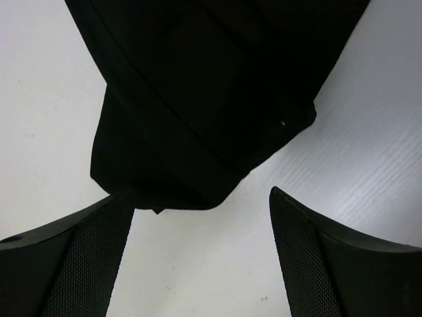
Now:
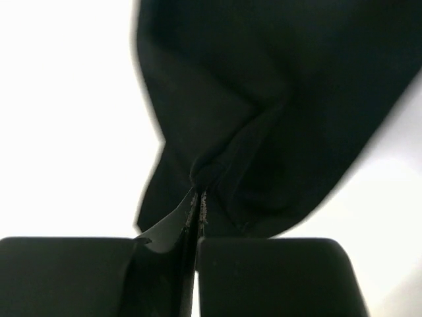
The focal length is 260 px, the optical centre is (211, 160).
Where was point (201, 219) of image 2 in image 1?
on the gripper
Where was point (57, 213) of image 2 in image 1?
[34, 179]
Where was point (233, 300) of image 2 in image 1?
on the gripper
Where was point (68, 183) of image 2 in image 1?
[38, 144]
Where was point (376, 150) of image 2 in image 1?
[359, 39]
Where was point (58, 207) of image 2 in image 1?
[34, 172]
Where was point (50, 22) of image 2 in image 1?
out of view
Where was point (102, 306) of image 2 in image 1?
on the gripper
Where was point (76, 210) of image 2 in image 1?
[51, 172]
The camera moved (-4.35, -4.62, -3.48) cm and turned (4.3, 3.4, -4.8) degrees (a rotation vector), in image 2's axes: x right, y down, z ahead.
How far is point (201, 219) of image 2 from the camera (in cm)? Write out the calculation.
Same point in image 1: it moves with the camera, so can't triangulate
Depth ≈ 9.6 cm
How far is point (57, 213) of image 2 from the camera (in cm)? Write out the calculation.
Same point in image 1: (34, 179)
Lens distortion: small
Corrected for the turn = (34, 179) rotated by (-4.3, -3.4, 4.8) degrees = (7, 184)
Disparity in x = 7 − 57 = -50 px
Pixels from centre = 7 − 211 = -204 px
Depth = (focal length × move right − pixels from centre × move ahead) ÷ disparity = (260 × (-4.35) − (-204) × (-3.48)) ÷ (-50) = (-1131 − 709.92) ÷ (-50) = -1840.92 ÷ (-50) = 36.8 cm
